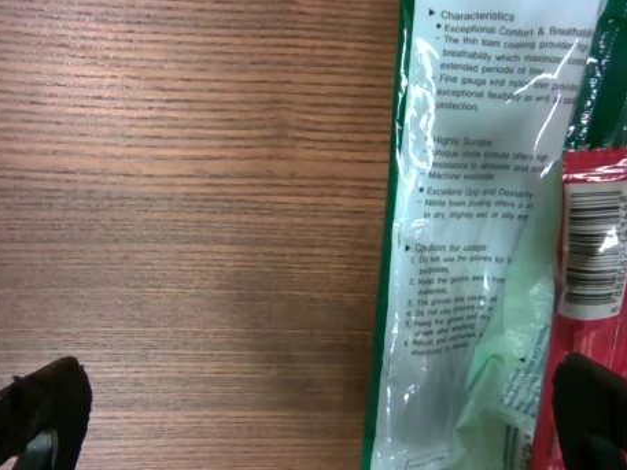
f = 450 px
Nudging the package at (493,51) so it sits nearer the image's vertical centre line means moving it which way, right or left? Left.
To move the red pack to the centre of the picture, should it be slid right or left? Left.
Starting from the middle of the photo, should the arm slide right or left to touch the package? Right.
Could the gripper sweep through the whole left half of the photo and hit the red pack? No.
